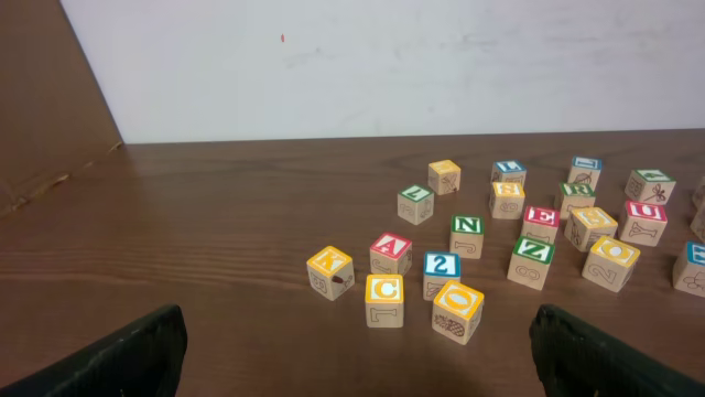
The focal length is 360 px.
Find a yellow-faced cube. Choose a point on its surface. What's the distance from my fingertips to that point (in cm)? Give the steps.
Where the fingertips would meet: at (351, 325), depth ~ 9.5 cm
Yellow-faced cube: at (613, 255), depth ~ 29.5 cm
Ahead = object depth - fingertip depth = 29.5 - 9.5 = 20.0 cm
Right of the fingertips ~ 21.6 cm
Down from the fingertips ~ 1.3 cm
Total distance = sqrt(ahead**2 + right**2 + down**2) = sqrt(20.0**2 + 21.6**2 + 1.3**2) = 29.5 cm
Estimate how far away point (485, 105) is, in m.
0.570
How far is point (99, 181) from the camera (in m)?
0.555
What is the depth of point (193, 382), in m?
0.259
